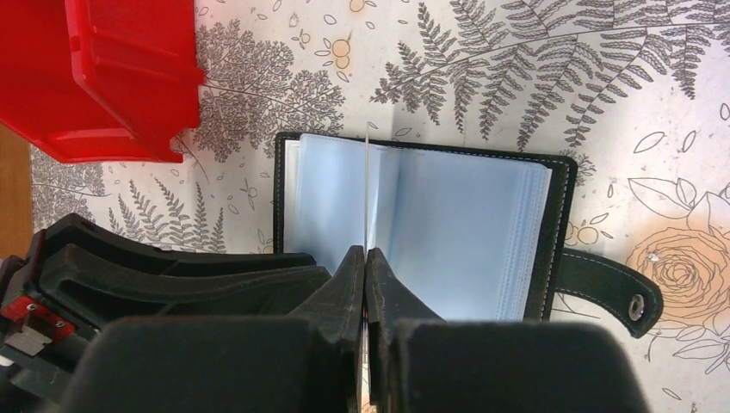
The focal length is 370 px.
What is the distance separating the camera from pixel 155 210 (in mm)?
282

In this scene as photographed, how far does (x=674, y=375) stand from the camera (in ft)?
0.53

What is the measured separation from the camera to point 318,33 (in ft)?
0.70

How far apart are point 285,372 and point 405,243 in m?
0.17

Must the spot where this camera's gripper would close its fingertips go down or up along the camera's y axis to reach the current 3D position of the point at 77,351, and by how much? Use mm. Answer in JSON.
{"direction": "down", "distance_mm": 31}

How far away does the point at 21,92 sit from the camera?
0.24 m

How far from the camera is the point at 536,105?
17.1 centimetres

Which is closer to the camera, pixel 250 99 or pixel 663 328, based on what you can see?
pixel 663 328

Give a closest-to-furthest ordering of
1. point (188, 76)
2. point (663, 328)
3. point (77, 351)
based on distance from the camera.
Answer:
point (77, 351), point (663, 328), point (188, 76)

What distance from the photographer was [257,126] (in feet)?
0.77

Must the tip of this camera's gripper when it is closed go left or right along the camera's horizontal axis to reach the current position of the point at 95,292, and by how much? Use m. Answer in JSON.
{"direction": "left", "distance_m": 0.093}

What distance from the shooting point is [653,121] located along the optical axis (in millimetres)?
154

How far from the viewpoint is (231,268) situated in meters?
0.19

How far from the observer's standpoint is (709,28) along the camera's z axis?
144 millimetres

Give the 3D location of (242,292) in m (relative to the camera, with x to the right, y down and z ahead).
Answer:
(-0.057, 0.037, 0.168)

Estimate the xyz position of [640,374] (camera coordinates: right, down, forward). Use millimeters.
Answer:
(122, 74, 165)

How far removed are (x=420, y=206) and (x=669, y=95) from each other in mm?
116

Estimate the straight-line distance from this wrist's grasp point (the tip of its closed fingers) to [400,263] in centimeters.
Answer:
6.0

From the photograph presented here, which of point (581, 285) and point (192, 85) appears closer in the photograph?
point (581, 285)

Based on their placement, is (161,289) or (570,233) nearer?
(161,289)

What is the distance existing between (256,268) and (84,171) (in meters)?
0.23

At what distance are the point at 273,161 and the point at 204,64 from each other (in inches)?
3.35

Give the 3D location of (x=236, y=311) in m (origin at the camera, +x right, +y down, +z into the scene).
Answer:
(-0.061, 0.047, 0.171)

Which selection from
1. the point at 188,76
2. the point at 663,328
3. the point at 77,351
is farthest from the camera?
the point at 188,76

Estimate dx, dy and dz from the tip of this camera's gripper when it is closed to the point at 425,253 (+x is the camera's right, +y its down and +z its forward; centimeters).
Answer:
(3.1, 0.5, 5.1)

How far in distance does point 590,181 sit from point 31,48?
34.4cm
